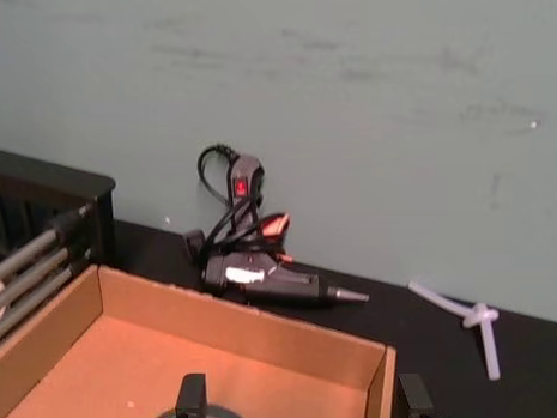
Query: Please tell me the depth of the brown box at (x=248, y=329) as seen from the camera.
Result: about 11.7 inches
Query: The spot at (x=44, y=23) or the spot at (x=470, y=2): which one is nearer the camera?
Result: the spot at (x=470, y=2)
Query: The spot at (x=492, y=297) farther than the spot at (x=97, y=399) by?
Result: about 4.3 inches
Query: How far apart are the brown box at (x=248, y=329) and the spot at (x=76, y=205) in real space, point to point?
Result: about 5.3 inches
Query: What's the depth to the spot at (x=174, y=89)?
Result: about 14.5 inches
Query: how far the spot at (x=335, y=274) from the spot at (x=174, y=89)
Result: about 7.8 inches
